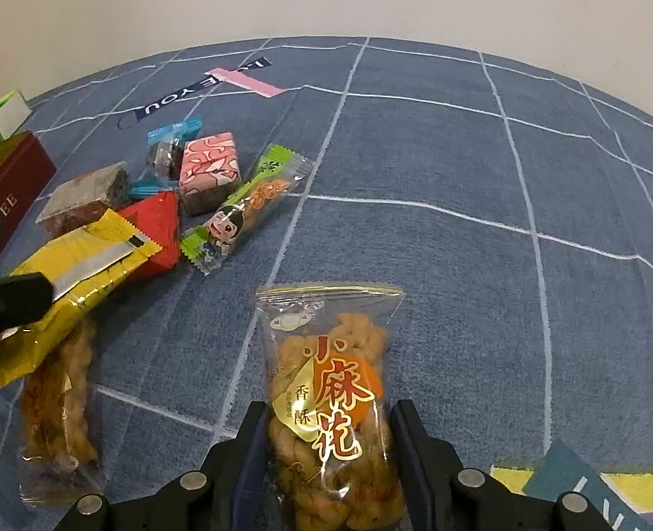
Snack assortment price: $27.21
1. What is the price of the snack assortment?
The snack assortment costs $27.21.
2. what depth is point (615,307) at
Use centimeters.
14.0 cm
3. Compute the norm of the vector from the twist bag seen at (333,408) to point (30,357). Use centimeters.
12.4 cm
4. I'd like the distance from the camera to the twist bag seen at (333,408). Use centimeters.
10.2 cm
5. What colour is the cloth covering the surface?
Blue with white lines
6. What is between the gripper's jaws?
A clear bag of brown snacks
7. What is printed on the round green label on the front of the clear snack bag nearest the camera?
The round label is orange, not green; it has Chinese characters
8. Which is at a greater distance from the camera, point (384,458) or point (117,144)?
Point (117,144)
